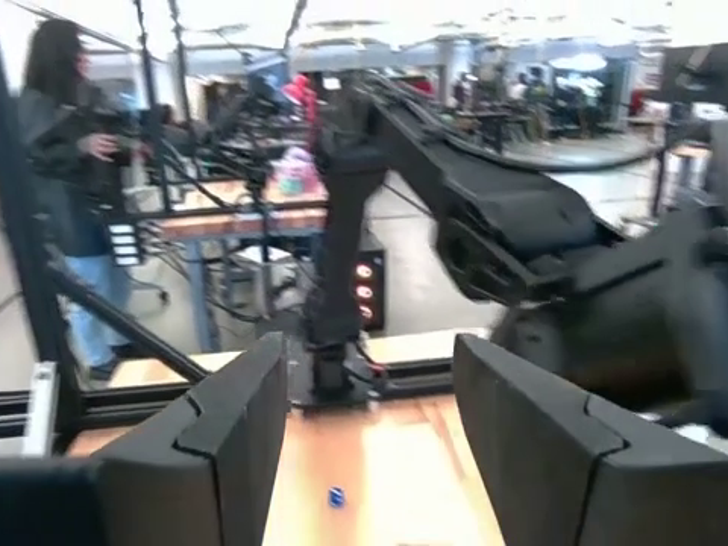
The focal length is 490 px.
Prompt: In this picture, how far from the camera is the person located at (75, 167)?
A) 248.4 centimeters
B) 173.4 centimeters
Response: B

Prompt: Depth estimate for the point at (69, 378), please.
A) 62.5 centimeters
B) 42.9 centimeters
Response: A

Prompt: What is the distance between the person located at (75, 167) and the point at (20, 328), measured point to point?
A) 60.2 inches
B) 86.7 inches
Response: A

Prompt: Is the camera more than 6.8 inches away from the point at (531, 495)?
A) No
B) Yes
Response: A

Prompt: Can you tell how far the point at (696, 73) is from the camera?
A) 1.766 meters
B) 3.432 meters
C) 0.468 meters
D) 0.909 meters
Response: B

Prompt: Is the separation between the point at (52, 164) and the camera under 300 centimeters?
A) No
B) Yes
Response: B

